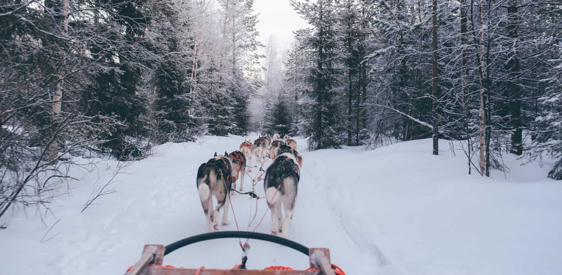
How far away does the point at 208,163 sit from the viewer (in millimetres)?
4035

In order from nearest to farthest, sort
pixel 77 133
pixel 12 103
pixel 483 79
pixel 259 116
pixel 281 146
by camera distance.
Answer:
pixel 12 103 → pixel 77 133 → pixel 483 79 → pixel 281 146 → pixel 259 116

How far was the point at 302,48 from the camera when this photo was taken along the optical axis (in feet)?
56.1

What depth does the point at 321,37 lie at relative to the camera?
16.2 meters

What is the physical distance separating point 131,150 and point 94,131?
118 inches

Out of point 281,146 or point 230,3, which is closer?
point 281,146

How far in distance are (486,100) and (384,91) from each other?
10.4 meters

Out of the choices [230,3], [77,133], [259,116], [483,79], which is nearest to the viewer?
[77,133]

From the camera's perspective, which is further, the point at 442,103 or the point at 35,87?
the point at 442,103

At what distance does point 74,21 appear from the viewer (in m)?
6.34

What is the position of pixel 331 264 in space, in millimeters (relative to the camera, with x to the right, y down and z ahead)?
(316, 796, 1424)

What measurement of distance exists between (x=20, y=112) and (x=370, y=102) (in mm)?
18452

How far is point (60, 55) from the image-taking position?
4.48 metres

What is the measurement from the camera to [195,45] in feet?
56.9

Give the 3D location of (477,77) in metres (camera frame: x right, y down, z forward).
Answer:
(5.65, -1.72, 6.57)

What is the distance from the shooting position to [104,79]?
323 inches

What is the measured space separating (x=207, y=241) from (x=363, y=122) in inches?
783

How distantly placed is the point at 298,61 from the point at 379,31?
653 cm

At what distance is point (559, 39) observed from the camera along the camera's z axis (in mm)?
7105

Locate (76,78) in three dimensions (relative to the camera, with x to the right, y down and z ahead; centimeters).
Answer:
(-470, -135, 523)

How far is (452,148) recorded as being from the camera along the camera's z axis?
8.25 metres

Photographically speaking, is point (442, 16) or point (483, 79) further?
point (442, 16)

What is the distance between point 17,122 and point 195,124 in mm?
13835
